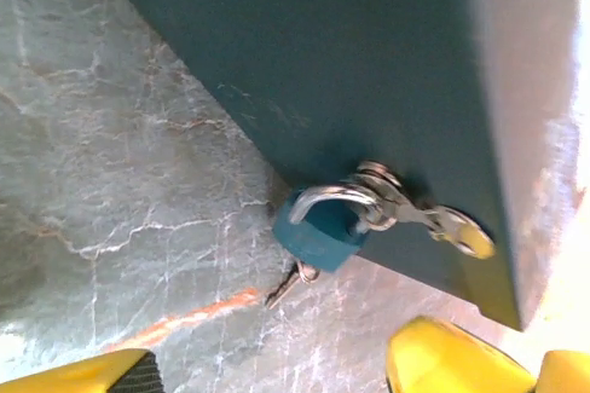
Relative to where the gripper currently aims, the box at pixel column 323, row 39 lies 0.4cm to the left and 6.2cm up.
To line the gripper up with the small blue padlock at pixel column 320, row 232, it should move 0.7cm to the left and 0.9cm up.
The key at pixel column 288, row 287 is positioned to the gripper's left.
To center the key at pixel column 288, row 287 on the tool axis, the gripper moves 2.1cm to the left and 3.1cm down.
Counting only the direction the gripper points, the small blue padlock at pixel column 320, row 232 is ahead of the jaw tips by 3.9cm.
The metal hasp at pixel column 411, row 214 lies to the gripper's right.
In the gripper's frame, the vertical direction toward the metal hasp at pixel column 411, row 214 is up.
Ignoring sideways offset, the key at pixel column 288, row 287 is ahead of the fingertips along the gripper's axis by 6.9cm.
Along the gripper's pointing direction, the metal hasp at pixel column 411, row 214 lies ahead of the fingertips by 2.6cm.
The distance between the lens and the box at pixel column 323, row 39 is 7.0cm.
